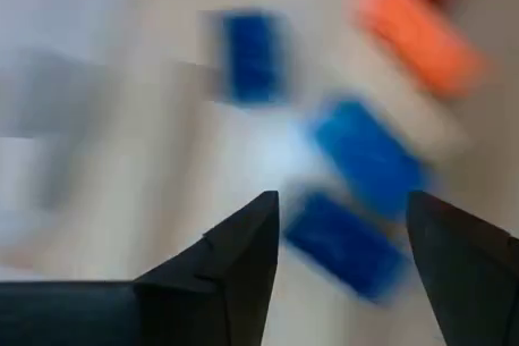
Prompt: Give me the depth of the blue block at pixel (348, 247).
A: 704 millimetres
B: 184 millimetres
C: 359 millimetres
D: 94 millimetres
Response: B

Prompt: lateral/vertical alignment correction for the orange studded block at pixel (399, 16)
A: right by 33 millimetres, then up by 54 millimetres
B: right by 33 millimetres, then down by 54 millimetres
C: left by 33 millimetres, then up by 54 millimetres
D: left by 33 millimetres, then down by 54 millimetres
Response: A

Prompt: How far do you have to raise or lower the gripper, in its own frame, to point straight at the blue block at pixel (348, 247)?
A: up by 55 millimetres
B: down by 55 millimetres
Response: B

Prompt: fingertips to the orange studded block at pixel (399, 16), forward component along the gripper's axis only?
A: 46 millimetres
B: 88 millimetres
C: 24 millimetres
D: 169 millimetres
Response: B

